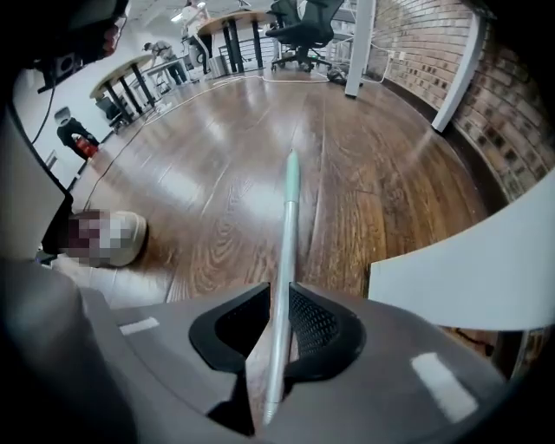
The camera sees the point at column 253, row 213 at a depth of 17.9 cm.
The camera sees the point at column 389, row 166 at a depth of 20.5 cm.
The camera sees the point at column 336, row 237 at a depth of 15.4 cm.
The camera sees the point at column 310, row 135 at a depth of 25.5 cm.
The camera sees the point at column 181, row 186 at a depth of 21.8 cm.
